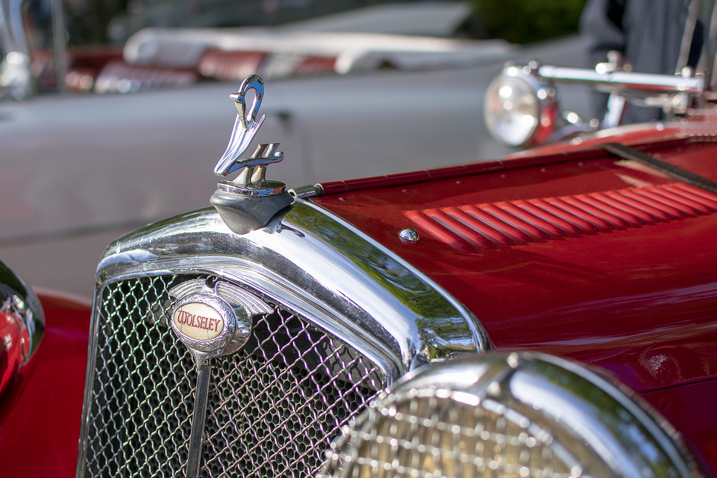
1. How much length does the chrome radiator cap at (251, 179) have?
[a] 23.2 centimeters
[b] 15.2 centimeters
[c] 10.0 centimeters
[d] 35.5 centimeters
[b] 15.2 centimeters
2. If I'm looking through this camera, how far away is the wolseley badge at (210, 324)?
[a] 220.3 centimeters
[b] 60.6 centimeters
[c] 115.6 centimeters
[c] 115.6 centimeters
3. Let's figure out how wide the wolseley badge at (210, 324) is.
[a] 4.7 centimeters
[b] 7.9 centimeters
[b] 7.9 centimeters
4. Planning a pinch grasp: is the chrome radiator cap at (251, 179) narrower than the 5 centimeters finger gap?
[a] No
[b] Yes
[a] No
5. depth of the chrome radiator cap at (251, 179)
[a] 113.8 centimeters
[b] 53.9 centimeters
[a] 113.8 centimeters
